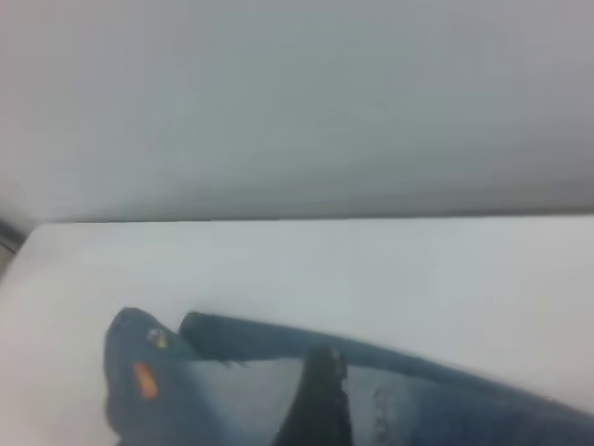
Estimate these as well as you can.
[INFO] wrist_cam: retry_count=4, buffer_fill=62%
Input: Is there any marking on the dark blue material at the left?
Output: Yes, it has a small orange patch and a smaller yellowish spot above it.
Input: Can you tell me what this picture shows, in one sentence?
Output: A blurry view of dark blue, fabric-like material lying on a white surface, with a plain pale grey area behind it.
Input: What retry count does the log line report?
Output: 4 retries
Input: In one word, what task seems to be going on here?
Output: Unclear
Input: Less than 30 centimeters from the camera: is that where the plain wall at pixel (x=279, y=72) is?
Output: no
